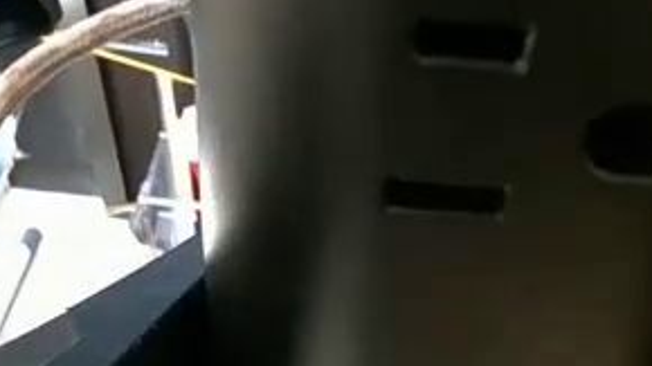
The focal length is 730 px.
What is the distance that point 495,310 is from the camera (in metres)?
0.07

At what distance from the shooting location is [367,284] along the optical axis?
65 millimetres

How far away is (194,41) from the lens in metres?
0.06

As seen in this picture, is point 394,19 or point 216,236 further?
point 216,236

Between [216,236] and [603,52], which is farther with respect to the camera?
[216,236]

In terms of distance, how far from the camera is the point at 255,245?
0.220 feet

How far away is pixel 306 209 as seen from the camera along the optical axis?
0.203 ft

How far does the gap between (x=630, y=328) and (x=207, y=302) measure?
0.04 m

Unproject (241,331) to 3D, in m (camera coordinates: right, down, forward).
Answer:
(-0.008, 0.015, 0.075)

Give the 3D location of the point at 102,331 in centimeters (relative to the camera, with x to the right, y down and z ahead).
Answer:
(-2.1, 1.4, 7.2)

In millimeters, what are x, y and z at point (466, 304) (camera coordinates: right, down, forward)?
(13, 11, 65)

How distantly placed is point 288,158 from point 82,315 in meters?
0.03

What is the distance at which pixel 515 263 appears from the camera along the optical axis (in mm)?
62

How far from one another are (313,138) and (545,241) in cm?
2.1

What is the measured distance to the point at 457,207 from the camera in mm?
60

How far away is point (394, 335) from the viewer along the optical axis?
68mm

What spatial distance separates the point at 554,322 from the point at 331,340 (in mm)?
21

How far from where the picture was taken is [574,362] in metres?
0.07
